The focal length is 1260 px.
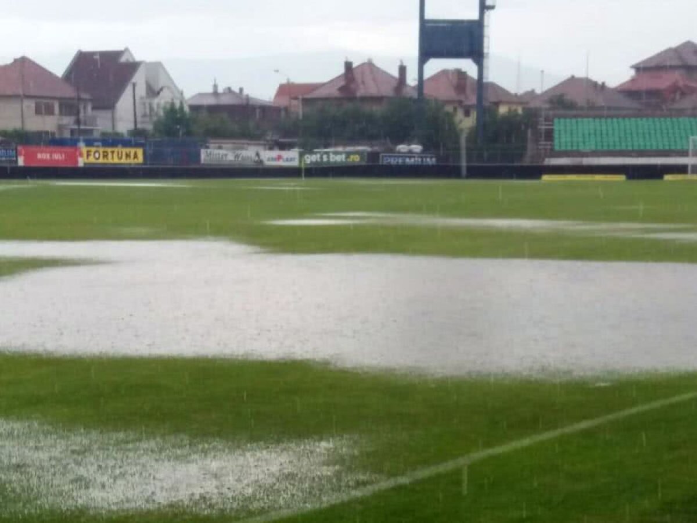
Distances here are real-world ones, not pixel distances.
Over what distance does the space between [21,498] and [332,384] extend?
4.03 meters

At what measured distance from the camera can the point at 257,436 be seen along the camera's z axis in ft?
29.7

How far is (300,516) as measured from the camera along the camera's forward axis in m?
7.15

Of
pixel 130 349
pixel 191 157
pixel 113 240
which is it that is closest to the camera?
pixel 130 349

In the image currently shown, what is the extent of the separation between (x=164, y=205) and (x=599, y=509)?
116 ft

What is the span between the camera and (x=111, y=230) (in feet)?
100

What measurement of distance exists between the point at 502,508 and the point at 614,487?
0.77 meters

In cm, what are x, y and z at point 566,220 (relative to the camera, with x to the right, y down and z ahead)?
(581, -109, 3356)

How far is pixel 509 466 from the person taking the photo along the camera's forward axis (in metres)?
8.04

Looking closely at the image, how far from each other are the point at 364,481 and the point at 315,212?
96.4ft

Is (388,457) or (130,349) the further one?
(130,349)

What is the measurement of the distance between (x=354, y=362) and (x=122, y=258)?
12.1 metres

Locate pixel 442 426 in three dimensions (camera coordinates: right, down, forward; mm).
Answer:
(696, 1215, 9305)

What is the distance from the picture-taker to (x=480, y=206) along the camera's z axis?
3984cm

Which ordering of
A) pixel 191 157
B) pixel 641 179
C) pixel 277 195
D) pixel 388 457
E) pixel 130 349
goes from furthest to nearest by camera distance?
pixel 191 157, pixel 641 179, pixel 277 195, pixel 130 349, pixel 388 457

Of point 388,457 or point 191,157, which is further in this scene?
point 191,157

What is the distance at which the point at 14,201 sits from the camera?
44.0 metres

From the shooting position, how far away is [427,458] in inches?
328

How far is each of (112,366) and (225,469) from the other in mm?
4193

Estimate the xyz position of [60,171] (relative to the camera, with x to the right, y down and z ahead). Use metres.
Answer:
(-15.16, -4.76, 66.44)

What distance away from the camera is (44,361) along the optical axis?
1241 cm

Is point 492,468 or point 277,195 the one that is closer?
point 492,468

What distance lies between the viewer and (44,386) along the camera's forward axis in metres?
11.1
